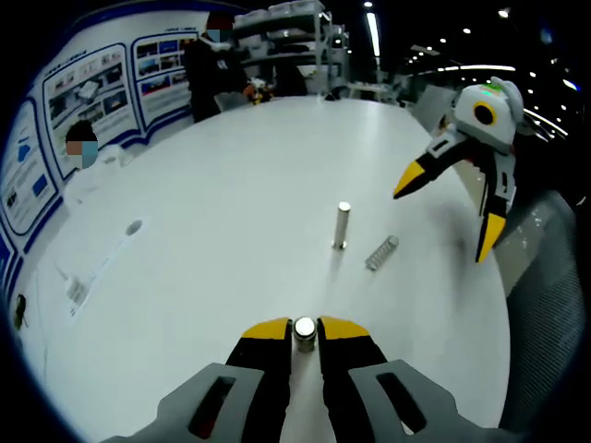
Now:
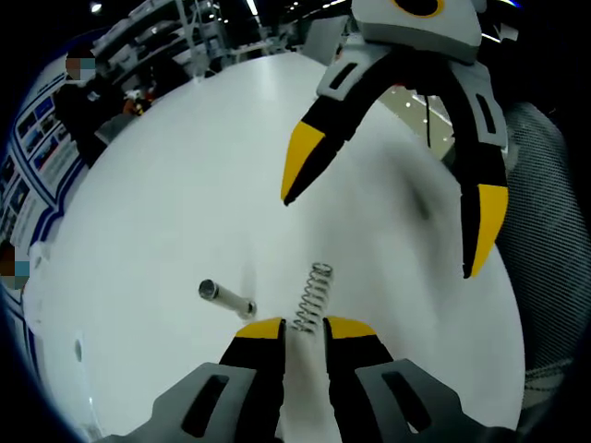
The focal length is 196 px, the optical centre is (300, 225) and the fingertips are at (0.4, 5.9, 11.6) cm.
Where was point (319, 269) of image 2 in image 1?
[391, 241]
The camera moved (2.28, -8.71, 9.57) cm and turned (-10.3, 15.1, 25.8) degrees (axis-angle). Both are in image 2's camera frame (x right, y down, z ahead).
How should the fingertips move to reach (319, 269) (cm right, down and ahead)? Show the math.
Same point in image 1: (391, 241)
Lens distortion: small
Without the rotation = (391, 241) rotated by (10.3, -15.1, -25.8) degrees = (327, 179)
Shift in y = 179 - 269 = -90 px
Pixels from centre = 179 - 225 = -46 px
Depth = (focal length * move down - pixels from centre * move ahead) / shift = (196 * (-8.71) - (-46) * 9.57) / (-90) = (-1707.16 - (-440.22)) / (-90) = -1266.94 / (-90) = 14.1 cm
Right of the camera = (x - centre x) * depth / focal length = (319 - 300) * 14.1 / 196 = 1.4 cm
Down from the camera = (y - centre y) * depth / focal length = (269 - 225) * 14.1 / 196 = 3.2 cm
From the fingertips = (right, down, depth) - fingertips = (1.4, 3.2, 14.1) - (0.4, 5.9, 11.6) = (1.0, -2.7, 2.5) cm
Between the fingers? no
